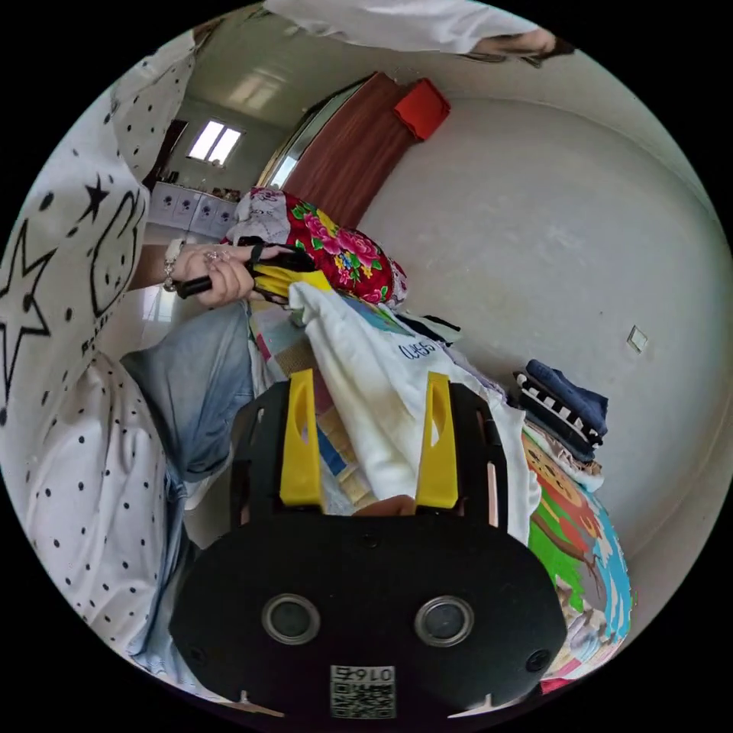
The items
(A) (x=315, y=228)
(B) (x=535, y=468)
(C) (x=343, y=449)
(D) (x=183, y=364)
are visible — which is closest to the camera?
(C) (x=343, y=449)

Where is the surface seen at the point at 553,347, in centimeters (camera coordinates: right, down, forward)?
(111.4, -16.3, 100.4)

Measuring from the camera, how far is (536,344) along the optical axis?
1.074 meters

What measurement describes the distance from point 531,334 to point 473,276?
1.833ft

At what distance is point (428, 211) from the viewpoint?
4.804 feet

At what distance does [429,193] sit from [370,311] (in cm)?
143.2

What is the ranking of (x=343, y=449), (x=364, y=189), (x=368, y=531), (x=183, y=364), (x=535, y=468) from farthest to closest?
(x=364, y=189), (x=535, y=468), (x=183, y=364), (x=343, y=449), (x=368, y=531)

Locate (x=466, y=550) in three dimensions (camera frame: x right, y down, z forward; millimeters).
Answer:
(25, 45, 40)

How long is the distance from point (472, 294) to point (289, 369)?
1370 millimetres

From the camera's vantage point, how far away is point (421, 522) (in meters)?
0.048

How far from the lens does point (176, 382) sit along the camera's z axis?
33.5cm

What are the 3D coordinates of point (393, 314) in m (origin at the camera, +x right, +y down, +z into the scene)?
(0.152, -0.370, 1.305)

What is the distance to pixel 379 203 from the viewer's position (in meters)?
1.752

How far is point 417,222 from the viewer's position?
5.034 feet

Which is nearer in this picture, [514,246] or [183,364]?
[183,364]

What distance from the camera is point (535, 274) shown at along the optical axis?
1.040m

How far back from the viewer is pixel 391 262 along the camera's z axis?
1.470 meters

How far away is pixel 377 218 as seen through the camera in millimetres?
1777

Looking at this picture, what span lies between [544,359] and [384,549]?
1465mm

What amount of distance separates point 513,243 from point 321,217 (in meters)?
1.276

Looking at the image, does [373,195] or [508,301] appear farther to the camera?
[373,195]

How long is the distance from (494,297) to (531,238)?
521 mm

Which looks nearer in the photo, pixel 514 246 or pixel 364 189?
pixel 514 246
